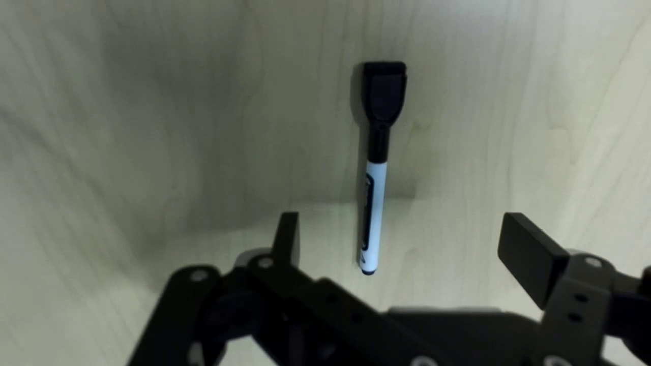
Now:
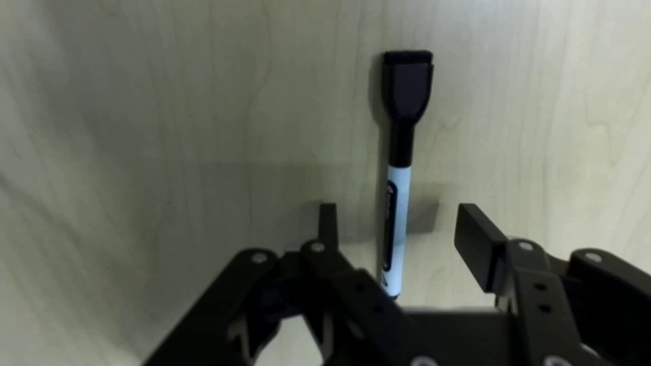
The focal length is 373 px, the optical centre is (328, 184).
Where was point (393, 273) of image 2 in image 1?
[370, 252]
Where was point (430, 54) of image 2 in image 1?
[404, 65]
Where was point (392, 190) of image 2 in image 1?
[370, 182]
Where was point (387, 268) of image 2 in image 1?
[365, 248]
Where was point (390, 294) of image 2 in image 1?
[367, 271]
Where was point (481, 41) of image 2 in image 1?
[453, 54]
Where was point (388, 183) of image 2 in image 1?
[366, 176]
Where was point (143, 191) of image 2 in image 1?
[152, 177]
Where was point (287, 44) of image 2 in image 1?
[277, 54]
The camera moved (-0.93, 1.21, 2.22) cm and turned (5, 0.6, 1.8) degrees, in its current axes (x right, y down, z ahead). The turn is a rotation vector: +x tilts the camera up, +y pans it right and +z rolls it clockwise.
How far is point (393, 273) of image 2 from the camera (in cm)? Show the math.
In image 1: (370, 252)
Lens distortion: small
Corrected for the turn = (370, 252) rotated by (-5, -0.6, -1.8) degrees = (370, 285)
Disparity in x = 370 - 393 = -23 px
Pixels from centre = 370 - 328 = 42 px
Depth = (focal length * move right - pixels from centre * move ahead) / disparity = (373 * (-0.93) - 42 * 2.22) / (-23) = (-346.89 - 93.24) / (-23) = -440.13 / (-23) = 19.1 cm
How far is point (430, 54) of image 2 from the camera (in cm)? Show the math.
In image 1: (404, 65)
Lens distortion: small
Corrected for the turn = (404, 65) rotated by (-5, -0.6, -1.8) degrees = (395, 98)
Disparity in y = 98 - 54 = 44 px
Pixels from centre = 98 - 184 = -86 px
Depth = (focal length * move down - pixels from centre * move ahead) / disparity = (373 * 1.21 - (-86) * 2.22) / 44 = (451.33 - (-190.92)) / 44 = 642.25 / 44 = 14.6 cm
